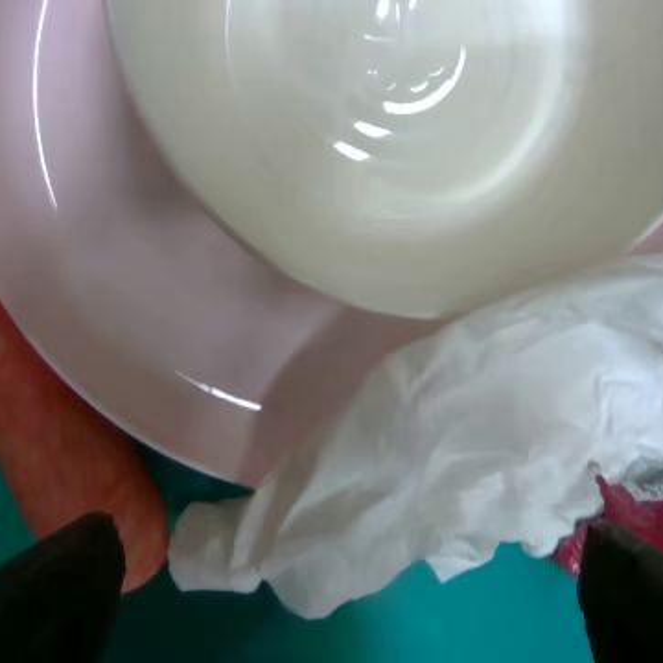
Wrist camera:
For the longest reach from an image edge to the white bowl at (439, 148), should the arm enter from the left or right edge?
A) left
B) right
A)
Is the left half of the image free of the part of the white bowl at (439, 148)?
A) yes
B) no
A)
